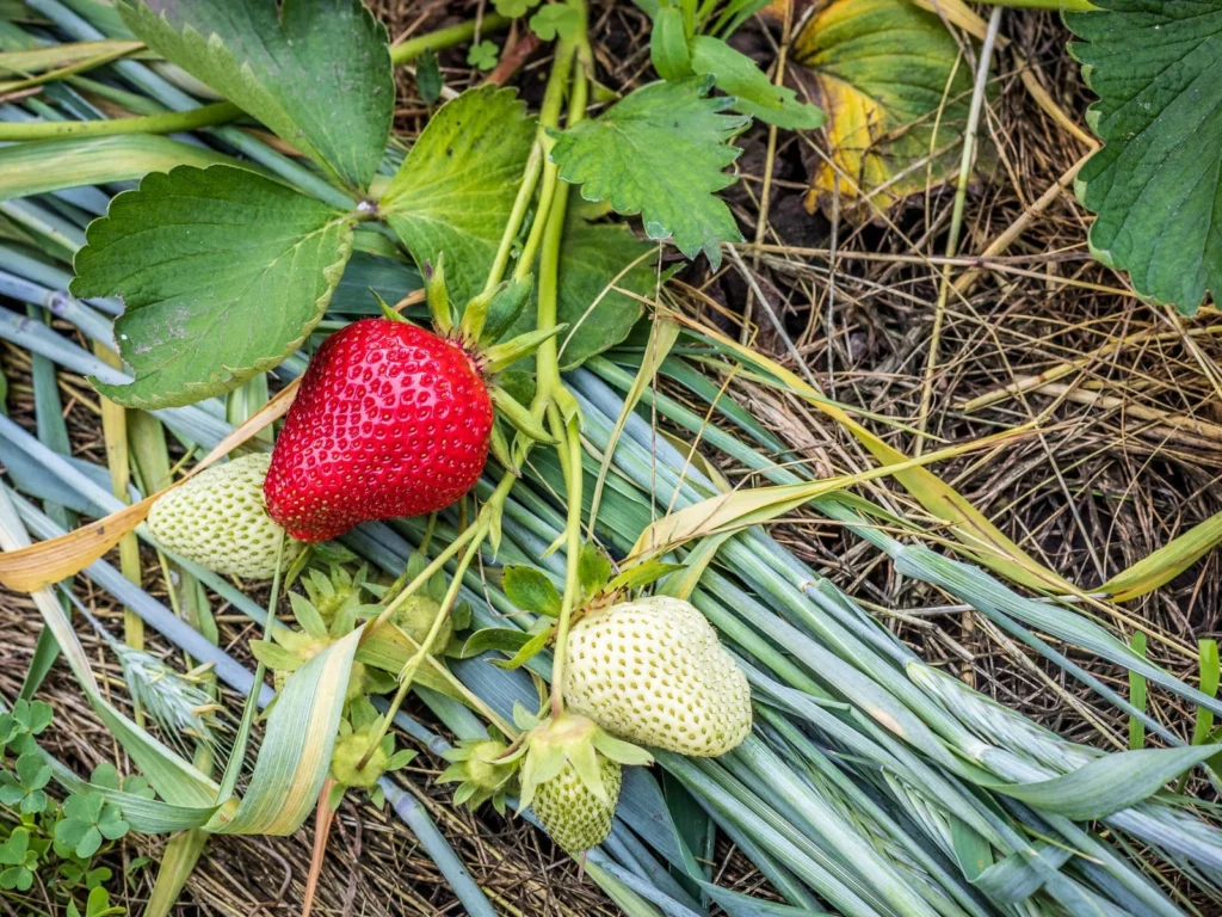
Need depth of the unripe white strawberry near (658, 676) from the camera.
A) 13.8 centimeters B) 22.1 centimeters C) 35.3 centimeters
-> B
Need depth of the surface at (964, 406) from the camera.
A) 27.3 centimeters B) 13.6 centimeters
-> A
Need depth of the ripe red strawberry near (378, 430) from the camera.
A) 34.7 centimeters B) 22.8 centimeters
-> B
Need depth of the yellowing leaf near (775, 500) from the camera.
A) 53.1 centimeters B) 24.6 centimeters C) 247.2 centimeters D) 114.6 centimeters
-> B
Need depth of the surface at (569, 621) from the camera.
A) 62.6 centimeters B) 22.9 centimeters C) 37.9 centimeters
-> B
Need depth of the surface at (1161, 388) from the camera.
A) 49.2 centimeters B) 26.8 centimeters
-> B
Report the depth value at the surface at (53, 562).
A) 17.5 centimeters B) 7.9 centimeters C) 11.8 centimeters D) 26.1 centimeters
-> D
